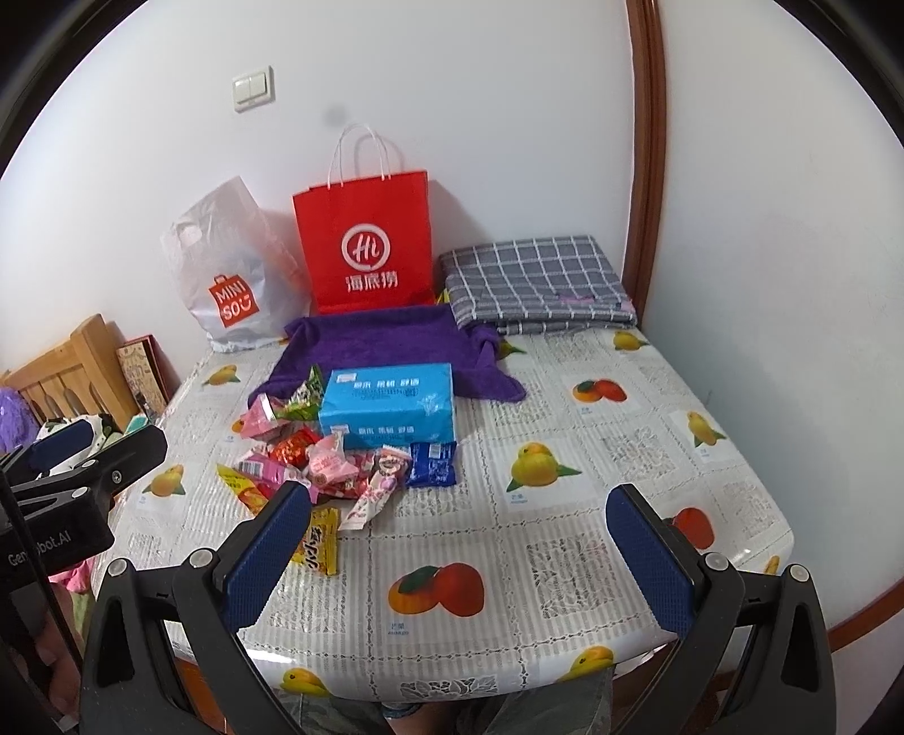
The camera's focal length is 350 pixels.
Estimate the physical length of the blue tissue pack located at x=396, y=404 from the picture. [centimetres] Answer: 15.3 centimetres.
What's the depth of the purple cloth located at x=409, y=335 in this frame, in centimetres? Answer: 59.8 centimetres.
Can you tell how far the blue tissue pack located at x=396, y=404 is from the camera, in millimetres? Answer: 378 millimetres.
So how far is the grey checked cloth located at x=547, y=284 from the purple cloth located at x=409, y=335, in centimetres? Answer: 28.0 centimetres.
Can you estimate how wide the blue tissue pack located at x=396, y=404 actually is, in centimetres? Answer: 9.5 centimetres.
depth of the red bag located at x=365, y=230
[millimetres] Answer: 533 millimetres.
